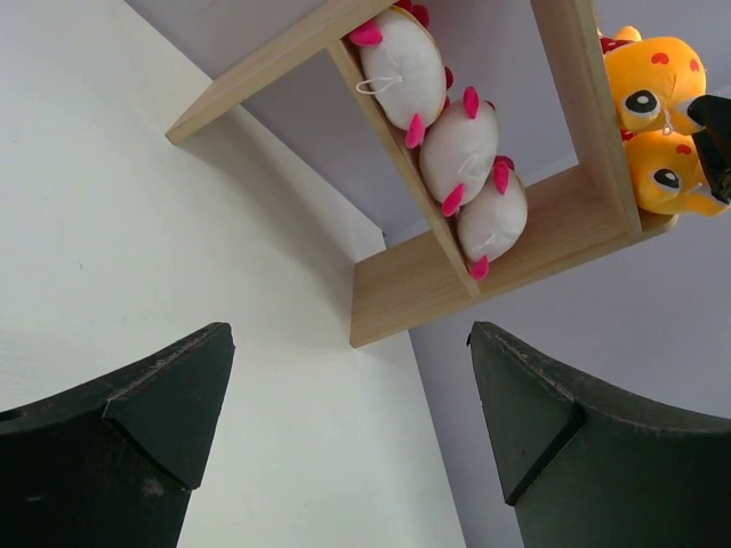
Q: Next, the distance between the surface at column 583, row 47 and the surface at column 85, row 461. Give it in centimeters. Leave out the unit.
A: 49.3
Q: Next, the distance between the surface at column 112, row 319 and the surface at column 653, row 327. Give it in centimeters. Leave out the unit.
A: 86.0
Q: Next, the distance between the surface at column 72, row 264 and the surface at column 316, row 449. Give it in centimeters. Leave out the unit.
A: 32.1
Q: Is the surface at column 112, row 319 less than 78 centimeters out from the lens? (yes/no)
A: Yes.
